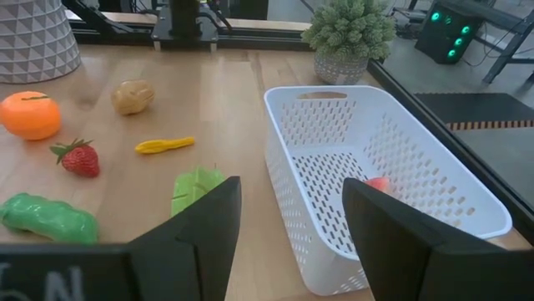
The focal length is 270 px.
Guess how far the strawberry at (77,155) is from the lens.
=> 270 mm
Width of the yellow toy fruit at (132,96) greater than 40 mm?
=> yes
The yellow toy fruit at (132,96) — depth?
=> 350 mm
